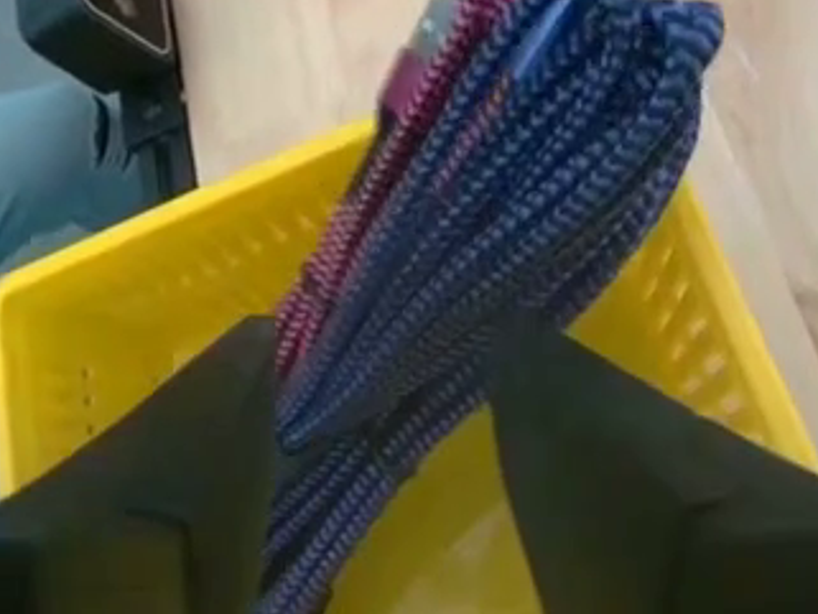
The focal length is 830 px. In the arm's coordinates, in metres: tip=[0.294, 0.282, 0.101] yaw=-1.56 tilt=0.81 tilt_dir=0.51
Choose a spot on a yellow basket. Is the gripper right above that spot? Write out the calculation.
Yellow basket: at (113, 355)
Going straight down, the gripper lands at: (442, 370)
Offset right in the picture ≈ -0.105 m
Offset up in the picture ≈ 0.016 m
Picture right, in the arm's axes = (cos(yaw), sin(yaw)) = (cos(-1.56), sin(-1.56)) = (0.011, -1.000)
Picture up, in the arm's axes = (-sin(yaw), cos(yaw)) = (1.000, 0.011)
Move = offset right × picture right + offset up × picture up = -0.105 × (0.011, -1.000) + 0.016 × (1.000, 0.011) = (0.015, 0.105) m
Goal = tip + move = (0.294, 0.282) + (0.015, 0.105) = (0.309, 0.387) m
Length of the move = √(0.015² + 0.105²) = 0.106 m
Lined up (within 0.02 m)? 0.106 ≥ 0.02, so no
